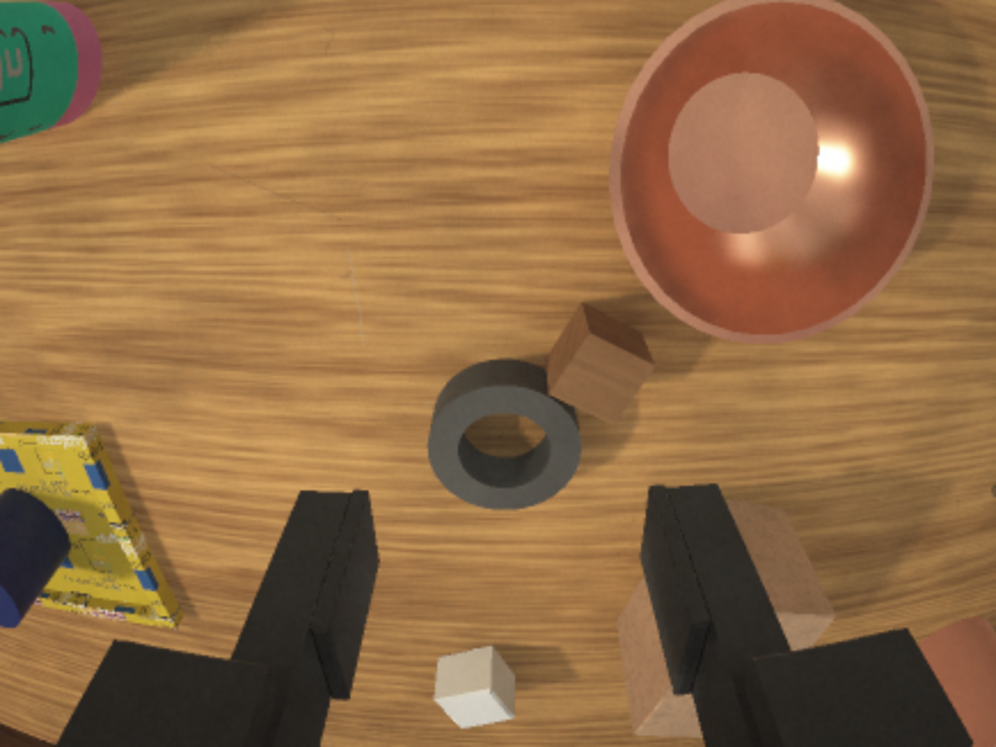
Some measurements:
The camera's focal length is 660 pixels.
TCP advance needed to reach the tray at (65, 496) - 13.9 cm.
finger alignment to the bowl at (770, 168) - 8.6 cm right, then 3.1 cm up.
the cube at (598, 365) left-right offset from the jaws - 2.9 cm right.
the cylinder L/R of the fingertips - Left.
